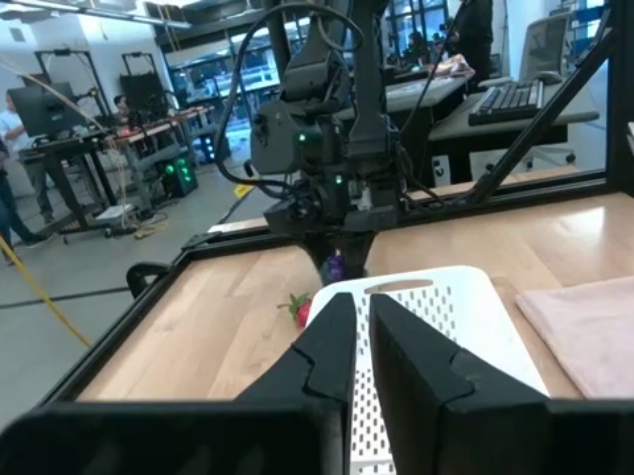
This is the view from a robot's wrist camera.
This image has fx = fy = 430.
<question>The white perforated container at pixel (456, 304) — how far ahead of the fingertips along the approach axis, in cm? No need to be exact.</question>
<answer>Approx. 24cm.</answer>
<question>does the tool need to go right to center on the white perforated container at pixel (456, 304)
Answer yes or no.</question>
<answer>Yes.</answer>
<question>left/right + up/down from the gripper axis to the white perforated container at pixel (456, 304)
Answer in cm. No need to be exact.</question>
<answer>Right: 10cm, down: 13cm.</answer>
